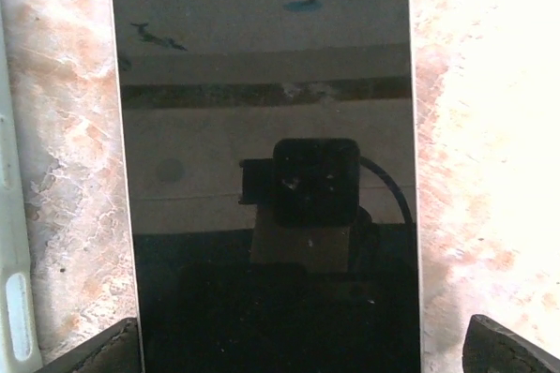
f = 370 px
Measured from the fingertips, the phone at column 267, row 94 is 0.06m away.
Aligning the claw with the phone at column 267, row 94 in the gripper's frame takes 0.01m left and 0.06m up.
